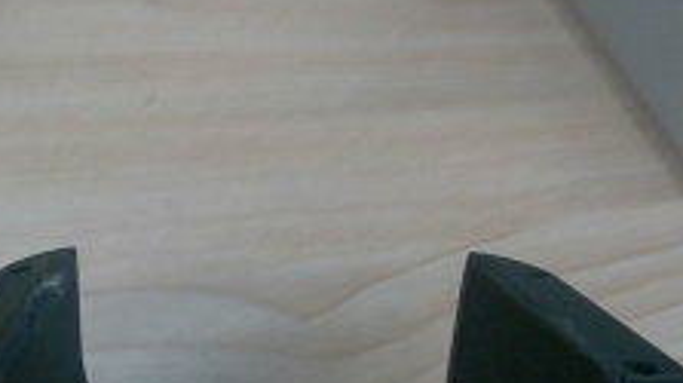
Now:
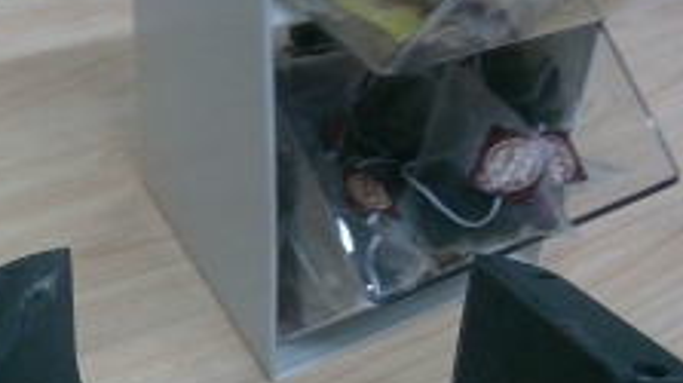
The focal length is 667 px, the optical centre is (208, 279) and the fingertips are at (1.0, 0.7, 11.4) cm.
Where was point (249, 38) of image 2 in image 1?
out of view
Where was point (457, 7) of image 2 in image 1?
out of view
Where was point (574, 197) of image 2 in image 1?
out of view
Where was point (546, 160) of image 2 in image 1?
out of view
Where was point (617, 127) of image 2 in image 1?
out of view
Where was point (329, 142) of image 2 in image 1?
out of view
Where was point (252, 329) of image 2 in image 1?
[678, 123]
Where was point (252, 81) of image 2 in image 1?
out of view
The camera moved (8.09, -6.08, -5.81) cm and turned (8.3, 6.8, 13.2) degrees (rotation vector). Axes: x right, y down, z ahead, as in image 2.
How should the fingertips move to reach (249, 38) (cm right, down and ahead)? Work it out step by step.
In image 1: out of view, so can't triangulate
Depth by eye ~ 18.2 cm
Right of the camera = (x - centre x) * depth / focal length = (249 - 208) * 18.2 / 667 = 1.1 cm
Down from the camera = (y - centre y) * depth / focal length = (38 - 279) * 18.2 / 667 = -6.6 cm
Offset = (right, down, depth) - fingertips = (1.1, -6.6, 18.2) - (1.0, 0.7, 11.4) = (0.1, -7.3, 6.8) cm
Between the fingers? no
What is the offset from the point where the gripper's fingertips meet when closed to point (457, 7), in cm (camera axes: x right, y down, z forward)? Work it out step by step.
In image 1: out of view, so can't triangulate
Depth by eye ~ 15.2 cm
Right of the camera = (x - centre x) * depth / focal length = (457 - 208) * 15.2 / 667 = 5.7 cm
Down from the camera = (y - centre y) * depth / focal length = (7 - 279) * 15.2 / 667 = -6.2 cm
Offset = (right, down, depth) - fingertips = (5.7, -6.2, 15.2) - (1.0, 0.7, 11.4) = (4.7, -6.9, 3.8) cm
Between the fingers? no
